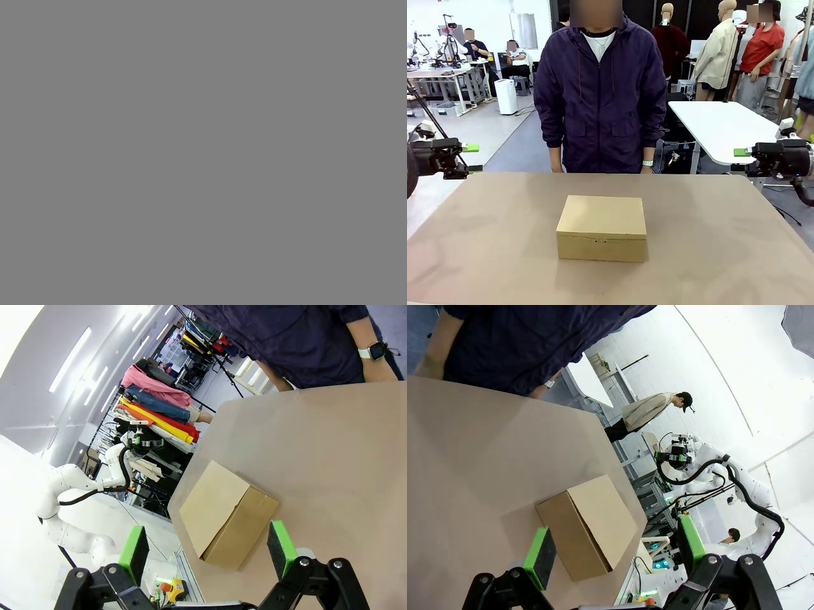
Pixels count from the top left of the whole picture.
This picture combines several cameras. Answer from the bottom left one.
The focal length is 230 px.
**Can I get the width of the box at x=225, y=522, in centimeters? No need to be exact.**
approx. 18 cm

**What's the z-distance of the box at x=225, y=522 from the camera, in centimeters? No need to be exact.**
approx. 43 cm

